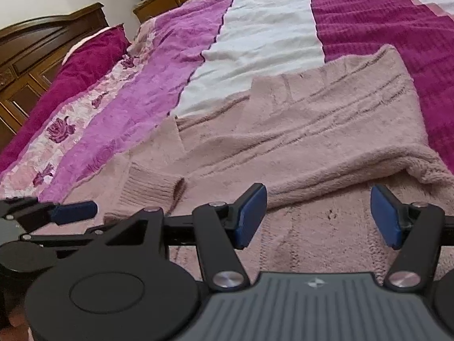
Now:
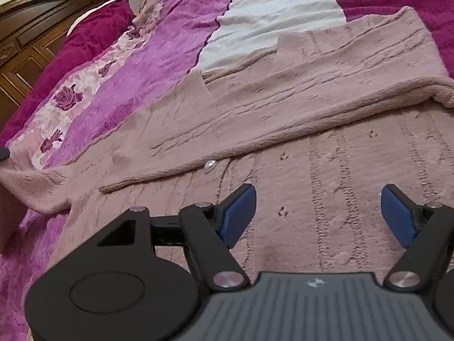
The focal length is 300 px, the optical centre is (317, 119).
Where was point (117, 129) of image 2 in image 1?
[98, 173]
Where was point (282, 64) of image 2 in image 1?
[251, 115]
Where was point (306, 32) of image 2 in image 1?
[279, 76]
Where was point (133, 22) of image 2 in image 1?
[127, 51]
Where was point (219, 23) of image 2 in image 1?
[204, 58]
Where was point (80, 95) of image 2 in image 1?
[72, 127]
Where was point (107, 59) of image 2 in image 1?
[100, 90]
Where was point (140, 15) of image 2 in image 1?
[134, 43]
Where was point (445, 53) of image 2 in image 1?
[428, 103]
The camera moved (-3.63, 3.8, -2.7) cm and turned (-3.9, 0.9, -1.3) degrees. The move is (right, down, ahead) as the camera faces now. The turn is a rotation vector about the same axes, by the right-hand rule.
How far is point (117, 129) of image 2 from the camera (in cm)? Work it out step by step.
In image 1: (98, 173)
Lens distortion: too large to triangulate
Estimated depth: about 41.6 cm
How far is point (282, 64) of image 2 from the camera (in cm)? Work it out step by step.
In image 1: (251, 115)
Lens distortion: small
Corrected for the turn = (251, 115) rotated by (3.9, -0.9, 1.3) degrees = (246, 93)
Parallax in x = 246 - 282 = -36 px
Pixels from centre = 246 - 317 = -71 px
Depth = (focal length * move right - pixels from centre * move ahead) / parallax = (300 * (-3.63) - (-71) * (-2.7)) / (-36) = (-1089 - 191.7) / (-36) = -1280.7 / (-36) = 35.6 cm
